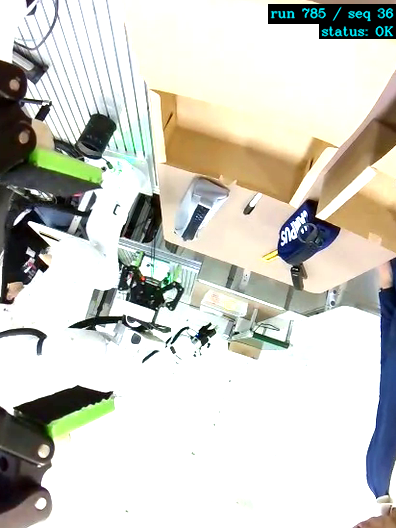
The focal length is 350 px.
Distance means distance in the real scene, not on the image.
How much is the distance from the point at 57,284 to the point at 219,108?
approx 70.5 cm
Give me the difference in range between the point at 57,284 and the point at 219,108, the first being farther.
I'd say 45.5 cm.
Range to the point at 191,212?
The camera is 74.7 cm from the point at 191,212.
